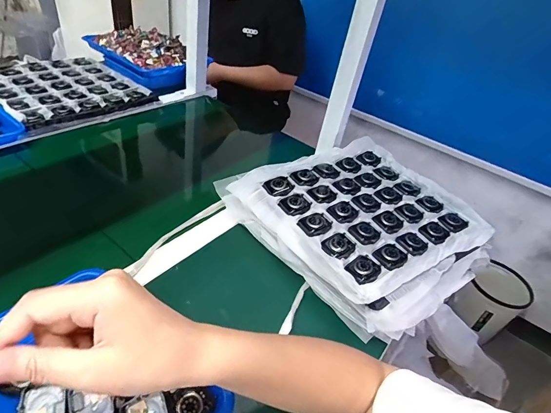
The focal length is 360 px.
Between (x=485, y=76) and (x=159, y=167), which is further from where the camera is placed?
(x=159, y=167)

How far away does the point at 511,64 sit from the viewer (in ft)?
1.972

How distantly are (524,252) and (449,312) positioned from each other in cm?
33.3

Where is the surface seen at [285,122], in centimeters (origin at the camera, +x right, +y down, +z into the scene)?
(3.6, -30.2, 128.6)

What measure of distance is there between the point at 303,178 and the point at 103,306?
41.5 centimetres

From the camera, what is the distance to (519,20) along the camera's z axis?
457 mm

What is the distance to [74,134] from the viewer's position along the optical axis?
1809mm

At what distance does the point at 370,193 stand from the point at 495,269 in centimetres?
76.5

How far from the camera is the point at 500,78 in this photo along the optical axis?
0.686m

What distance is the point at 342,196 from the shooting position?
56.1 cm

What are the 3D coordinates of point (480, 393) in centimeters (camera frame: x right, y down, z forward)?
(46.4, 42.4, 80.8)

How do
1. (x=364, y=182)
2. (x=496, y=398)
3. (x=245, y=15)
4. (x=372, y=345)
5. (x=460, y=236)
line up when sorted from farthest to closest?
(x=245, y=15), (x=496, y=398), (x=364, y=182), (x=460, y=236), (x=372, y=345)

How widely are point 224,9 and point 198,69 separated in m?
0.402

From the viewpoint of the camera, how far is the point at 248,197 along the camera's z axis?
21.89 inches

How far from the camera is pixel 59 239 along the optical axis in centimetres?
98.9

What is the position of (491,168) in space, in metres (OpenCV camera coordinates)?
(0.560, -0.098, 0.922)

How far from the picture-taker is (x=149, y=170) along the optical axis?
180.1cm

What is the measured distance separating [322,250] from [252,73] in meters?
0.794

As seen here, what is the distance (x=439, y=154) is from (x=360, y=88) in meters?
0.326

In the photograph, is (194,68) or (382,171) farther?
(194,68)

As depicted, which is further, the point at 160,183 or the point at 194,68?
the point at 160,183

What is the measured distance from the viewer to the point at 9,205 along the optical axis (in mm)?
899

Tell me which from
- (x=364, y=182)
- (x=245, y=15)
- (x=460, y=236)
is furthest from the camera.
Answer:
(x=245, y=15)
